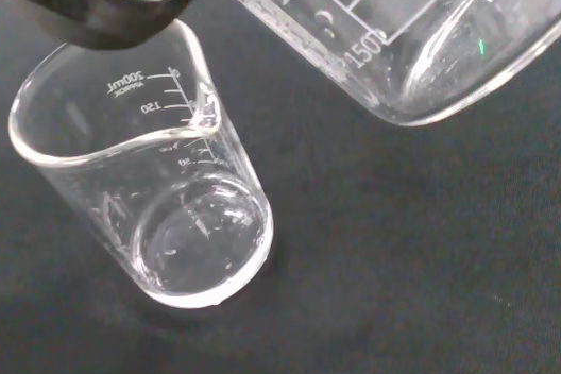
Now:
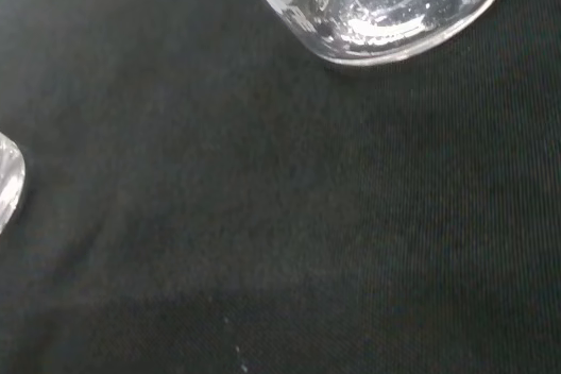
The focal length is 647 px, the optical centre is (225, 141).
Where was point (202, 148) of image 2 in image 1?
[490, 297]
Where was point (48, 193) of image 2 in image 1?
[304, 263]
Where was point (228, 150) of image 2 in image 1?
[521, 313]
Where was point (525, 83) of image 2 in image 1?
out of view
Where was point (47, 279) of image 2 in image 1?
[316, 355]
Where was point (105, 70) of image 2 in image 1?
[359, 158]
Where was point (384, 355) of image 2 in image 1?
out of view
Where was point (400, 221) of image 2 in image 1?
out of view
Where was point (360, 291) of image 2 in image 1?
out of view
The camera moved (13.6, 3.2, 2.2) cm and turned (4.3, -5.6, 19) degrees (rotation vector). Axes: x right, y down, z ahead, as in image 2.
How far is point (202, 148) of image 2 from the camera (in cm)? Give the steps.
In image 1: (490, 297)
Lens distortion: small
Corrected for the turn = (490, 297) rotated by (-4.3, 5.6, -19) degrees = (619, 245)
Disparity in x = 619 − 202 = 417 px
Pixels from centre = 619 − 225 = 394 px
Depth = (focal length × move right − pixels from centre × move ahead) / disparity = (647 × 13.6 − 394 × 2.2) / 417 = (8799.2 − 866.8) / 417 = 7932.4 / 417 = 19.0 cm
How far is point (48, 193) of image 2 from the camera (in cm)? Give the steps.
In image 1: (304, 263)
Lens distortion: small
Corrected for the turn = (304, 263) rotated by (-4.3, 5.6, -19) degrees = (415, 272)
Disparity in x = 415 − 48 = 367 px
Pixels from centre = 415 − 225 = 190 px
Depth = (focal length × move right − pixels from centre × move ahead) / disparity = (647 × 13.6 − 190 × 2.2) / 367 = (8799.2 − 418) / 367 = 8381.2 / 367 = 22.8 cm
